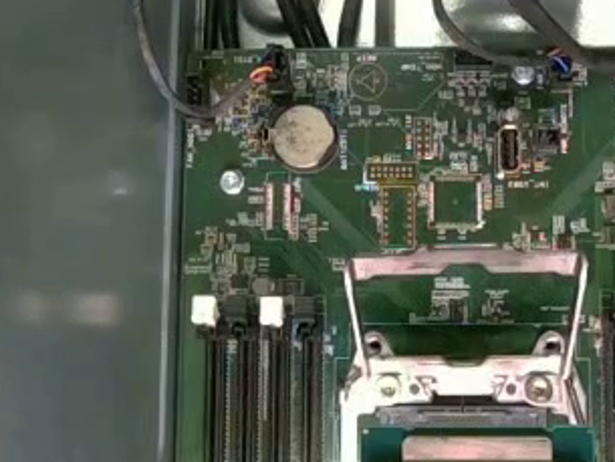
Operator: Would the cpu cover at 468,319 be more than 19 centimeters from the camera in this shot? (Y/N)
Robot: Y
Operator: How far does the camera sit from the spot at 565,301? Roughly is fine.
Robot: Roughly 25 centimeters.
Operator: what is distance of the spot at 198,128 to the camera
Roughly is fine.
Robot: Roughly 27 centimeters.
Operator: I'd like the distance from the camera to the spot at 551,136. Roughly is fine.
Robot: Estimated at 24 centimeters.
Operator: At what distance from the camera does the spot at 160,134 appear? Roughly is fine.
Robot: Roughly 26 centimeters from the viewpoint.
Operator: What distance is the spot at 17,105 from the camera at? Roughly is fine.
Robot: The spot at 17,105 sits about 17 centimeters away.
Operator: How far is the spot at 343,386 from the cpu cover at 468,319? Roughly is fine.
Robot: Somewhere around 4 centimeters.
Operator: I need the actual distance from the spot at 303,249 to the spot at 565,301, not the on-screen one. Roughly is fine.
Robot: That's roughly 8 centimeters.
